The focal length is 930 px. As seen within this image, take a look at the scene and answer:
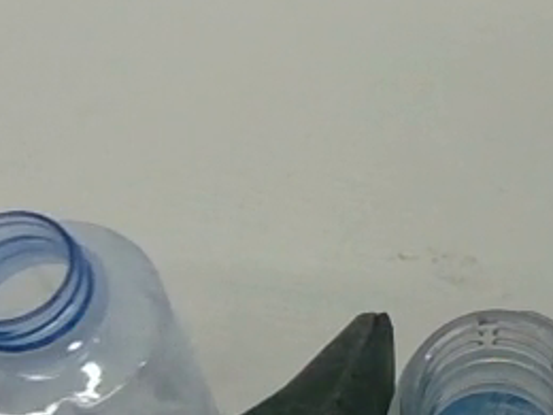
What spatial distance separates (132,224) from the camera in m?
0.431

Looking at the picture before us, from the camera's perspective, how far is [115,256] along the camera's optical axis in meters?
0.233

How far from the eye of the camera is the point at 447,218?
0.420 m

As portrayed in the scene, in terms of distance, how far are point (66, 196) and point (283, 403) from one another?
344 mm

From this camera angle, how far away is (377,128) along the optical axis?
0.448 metres

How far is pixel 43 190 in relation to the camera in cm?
44.4

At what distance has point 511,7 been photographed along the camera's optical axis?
1.585 feet

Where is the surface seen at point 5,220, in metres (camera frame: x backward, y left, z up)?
(-0.225, 0.058, -0.003)

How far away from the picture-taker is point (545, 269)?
40.1 centimetres

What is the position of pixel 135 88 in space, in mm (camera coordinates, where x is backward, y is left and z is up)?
(-471, 63, 56)

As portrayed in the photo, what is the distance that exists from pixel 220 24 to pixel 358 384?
39.2 cm

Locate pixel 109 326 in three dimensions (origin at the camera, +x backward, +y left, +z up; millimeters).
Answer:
(-229, 37, -28)

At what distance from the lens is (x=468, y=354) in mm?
142

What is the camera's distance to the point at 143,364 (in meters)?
0.239

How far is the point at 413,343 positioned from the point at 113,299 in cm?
18.9
